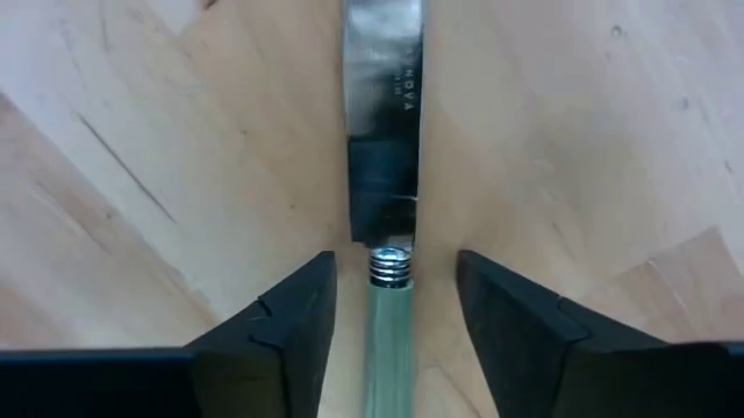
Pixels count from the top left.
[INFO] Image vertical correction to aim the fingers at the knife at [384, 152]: up
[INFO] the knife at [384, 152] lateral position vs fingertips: 7 millimetres left
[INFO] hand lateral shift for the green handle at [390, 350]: 5 millimetres left
